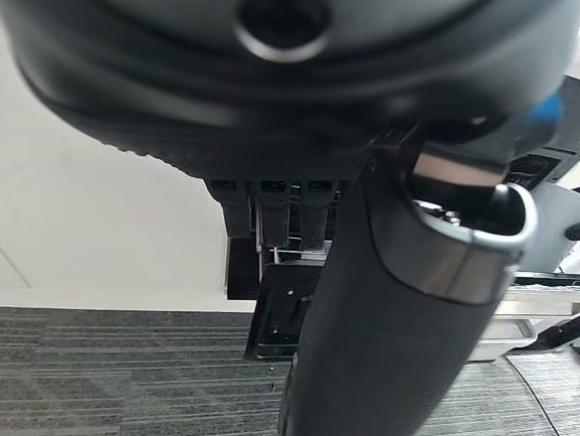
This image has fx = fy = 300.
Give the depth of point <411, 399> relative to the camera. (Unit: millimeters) 74 mm
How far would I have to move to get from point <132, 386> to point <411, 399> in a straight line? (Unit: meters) 0.789 m
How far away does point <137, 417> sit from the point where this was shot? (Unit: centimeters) 65.1 cm
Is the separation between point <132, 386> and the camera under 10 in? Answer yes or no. no
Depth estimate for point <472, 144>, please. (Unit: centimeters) 6.1 cm
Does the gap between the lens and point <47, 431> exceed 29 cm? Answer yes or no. yes
